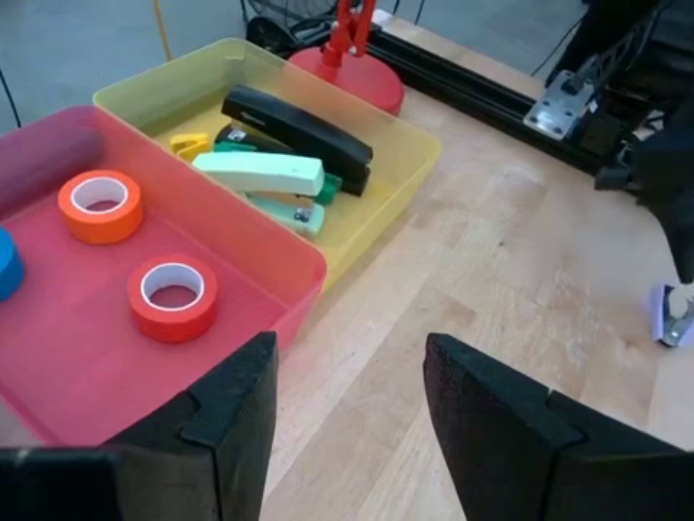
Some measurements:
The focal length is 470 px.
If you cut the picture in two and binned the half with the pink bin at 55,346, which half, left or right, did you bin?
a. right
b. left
b

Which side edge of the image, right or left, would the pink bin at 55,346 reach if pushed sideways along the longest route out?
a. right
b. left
a

